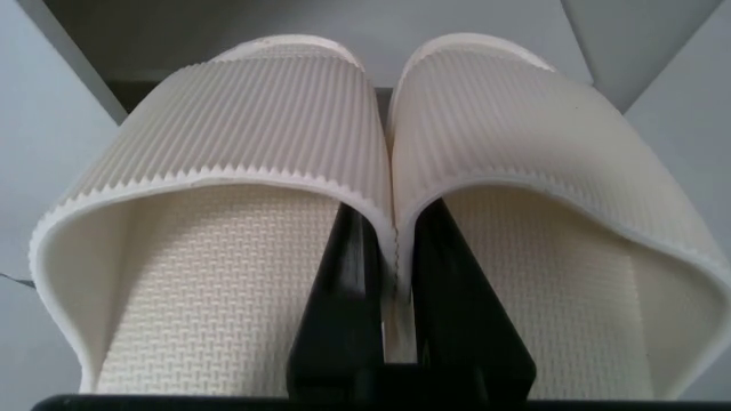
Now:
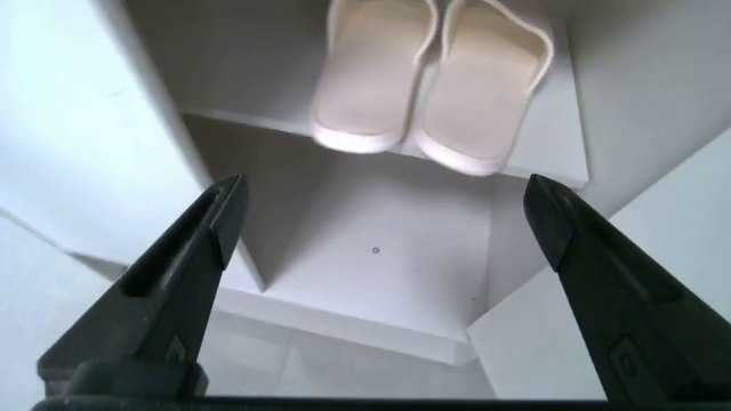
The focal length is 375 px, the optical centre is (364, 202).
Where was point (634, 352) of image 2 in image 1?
on the gripper
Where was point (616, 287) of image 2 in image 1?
on the gripper
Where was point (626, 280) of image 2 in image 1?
on the gripper
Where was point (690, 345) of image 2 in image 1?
on the gripper
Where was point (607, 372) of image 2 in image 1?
on the gripper
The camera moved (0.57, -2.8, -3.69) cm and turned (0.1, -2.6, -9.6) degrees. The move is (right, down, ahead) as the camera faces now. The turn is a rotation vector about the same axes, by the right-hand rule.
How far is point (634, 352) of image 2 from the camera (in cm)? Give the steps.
Same point in image 1: it moves with the camera, so can't triangulate
Estimated depth ~ 7.6 cm
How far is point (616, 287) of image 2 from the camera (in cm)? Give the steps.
Same point in image 1: it moves with the camera, so can't triangulate
Estimated depth ~ 8.1 cm
